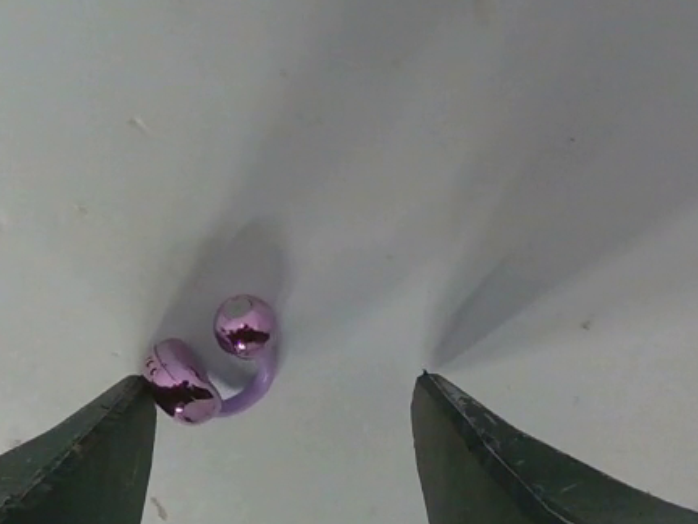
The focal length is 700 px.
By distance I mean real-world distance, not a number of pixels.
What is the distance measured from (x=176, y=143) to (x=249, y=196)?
0.056ft

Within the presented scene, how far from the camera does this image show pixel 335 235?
0.14 metres

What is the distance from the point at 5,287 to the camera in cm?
13.3

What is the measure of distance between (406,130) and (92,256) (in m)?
0.07

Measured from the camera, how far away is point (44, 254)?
0.434 ft

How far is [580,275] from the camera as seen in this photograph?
15.4 cm

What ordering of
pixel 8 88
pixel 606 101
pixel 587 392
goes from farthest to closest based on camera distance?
pixel 587 392 > pixel 606 101 > pixel 8 88

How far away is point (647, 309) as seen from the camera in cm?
16.0

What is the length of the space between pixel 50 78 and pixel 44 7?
12 mm

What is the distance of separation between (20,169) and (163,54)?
0.113 ft

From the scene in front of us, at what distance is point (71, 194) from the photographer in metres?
0.13

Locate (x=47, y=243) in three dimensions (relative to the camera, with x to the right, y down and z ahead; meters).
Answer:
(-0.059, -0.004, 0.131)

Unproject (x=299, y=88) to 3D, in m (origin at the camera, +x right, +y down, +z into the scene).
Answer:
(-0.009, -0.032, 0.129)

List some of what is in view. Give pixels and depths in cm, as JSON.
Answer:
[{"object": "shiny purple earbud", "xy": [183, 382], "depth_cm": 14.1}]

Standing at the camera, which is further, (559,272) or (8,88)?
(559,272)

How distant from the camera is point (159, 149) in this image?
0.13m

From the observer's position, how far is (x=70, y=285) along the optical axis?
0.444 ft

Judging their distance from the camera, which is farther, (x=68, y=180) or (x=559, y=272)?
(x=559, y=272)
